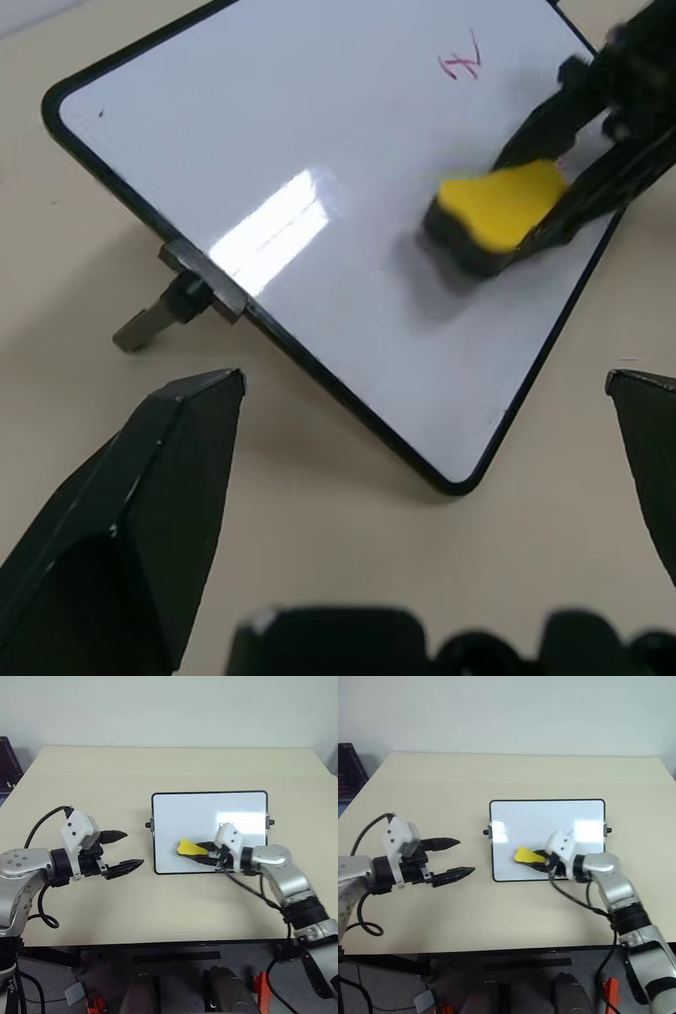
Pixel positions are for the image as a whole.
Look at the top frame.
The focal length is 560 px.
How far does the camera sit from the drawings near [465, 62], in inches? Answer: about 10.7in
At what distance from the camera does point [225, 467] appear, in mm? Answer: about 94mm
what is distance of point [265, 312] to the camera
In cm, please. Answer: about 19.4cm
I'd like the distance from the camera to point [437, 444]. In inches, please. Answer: about 8.2in
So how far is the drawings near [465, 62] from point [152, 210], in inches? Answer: about 7.0in
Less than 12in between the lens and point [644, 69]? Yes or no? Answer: yes
